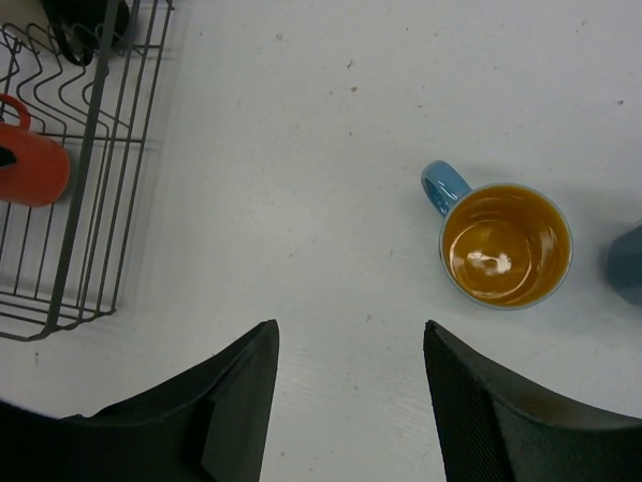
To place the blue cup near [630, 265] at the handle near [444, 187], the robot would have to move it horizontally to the left in the image.
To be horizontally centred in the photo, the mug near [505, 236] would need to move left.
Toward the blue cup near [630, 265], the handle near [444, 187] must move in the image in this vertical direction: down.
